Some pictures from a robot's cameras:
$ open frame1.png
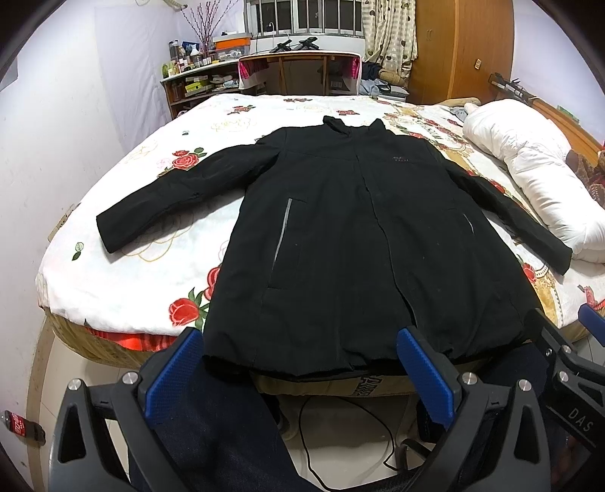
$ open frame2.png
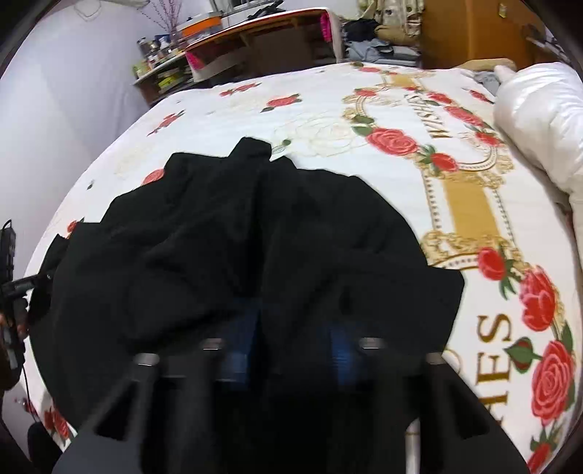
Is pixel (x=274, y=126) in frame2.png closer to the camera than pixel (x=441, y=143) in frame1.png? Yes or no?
yes
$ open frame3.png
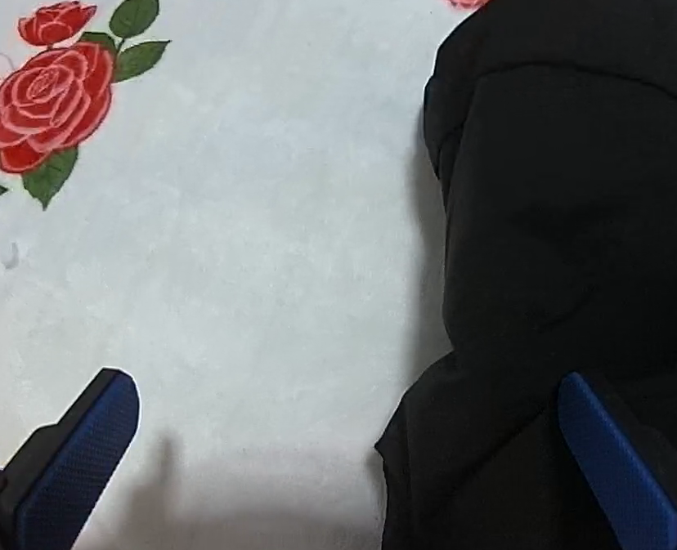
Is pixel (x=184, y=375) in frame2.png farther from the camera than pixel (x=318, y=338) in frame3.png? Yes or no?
no
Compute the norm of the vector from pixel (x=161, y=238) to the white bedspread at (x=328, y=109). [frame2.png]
44.4 cm
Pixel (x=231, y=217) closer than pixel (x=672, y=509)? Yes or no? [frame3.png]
no
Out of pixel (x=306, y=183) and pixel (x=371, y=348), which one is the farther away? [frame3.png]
pixel (x=306, y=183)
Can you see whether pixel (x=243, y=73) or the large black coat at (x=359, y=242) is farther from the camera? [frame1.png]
pixel (x=243, y=73)
